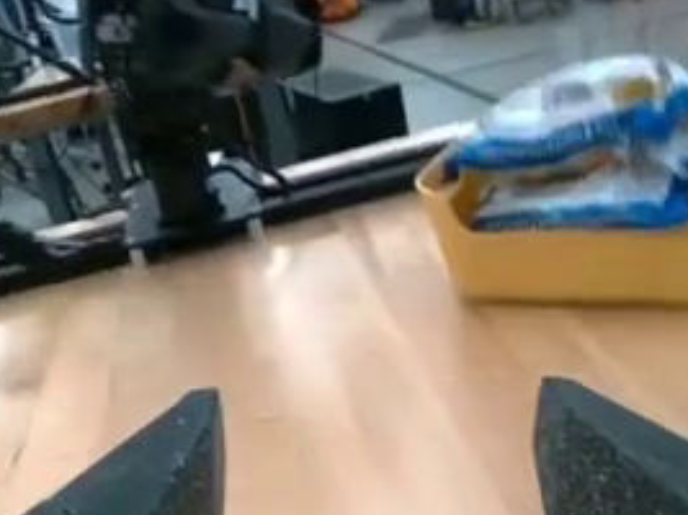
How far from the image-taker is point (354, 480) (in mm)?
387

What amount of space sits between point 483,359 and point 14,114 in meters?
1.569

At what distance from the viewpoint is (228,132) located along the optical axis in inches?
30.13

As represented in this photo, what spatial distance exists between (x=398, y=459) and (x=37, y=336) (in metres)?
0.337

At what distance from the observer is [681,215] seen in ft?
1.492

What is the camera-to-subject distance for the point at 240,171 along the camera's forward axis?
794mm

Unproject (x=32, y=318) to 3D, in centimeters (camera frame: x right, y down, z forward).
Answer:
(-24.8, 4.8, 64.8)

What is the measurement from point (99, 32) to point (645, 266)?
36.7 centimetres

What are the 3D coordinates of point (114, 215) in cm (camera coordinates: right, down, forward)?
(-22.3, -4.1, 80.1)

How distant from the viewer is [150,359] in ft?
1.788

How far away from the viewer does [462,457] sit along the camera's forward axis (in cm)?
39.1

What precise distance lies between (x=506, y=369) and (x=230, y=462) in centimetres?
15.6

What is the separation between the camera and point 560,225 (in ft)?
1.618

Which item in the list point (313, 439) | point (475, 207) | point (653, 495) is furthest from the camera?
point (475, 207)

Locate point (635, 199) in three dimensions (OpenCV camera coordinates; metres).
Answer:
(0.158, -0.031, 0.467)

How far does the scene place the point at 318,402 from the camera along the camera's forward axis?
0.456 meters

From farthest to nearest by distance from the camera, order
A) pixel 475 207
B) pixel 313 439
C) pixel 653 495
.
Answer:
pixel 475 207 → pixel 313 439 → pixel 653 495

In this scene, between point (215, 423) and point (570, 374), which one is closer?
point (215, 423)

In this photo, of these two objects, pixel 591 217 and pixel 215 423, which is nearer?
pixel 215 423

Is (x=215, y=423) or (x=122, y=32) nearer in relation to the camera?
(x=215, y=423)

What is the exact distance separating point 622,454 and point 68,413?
0.461 meters

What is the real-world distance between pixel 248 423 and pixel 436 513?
133 mm

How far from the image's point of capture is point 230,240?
2.383 feet
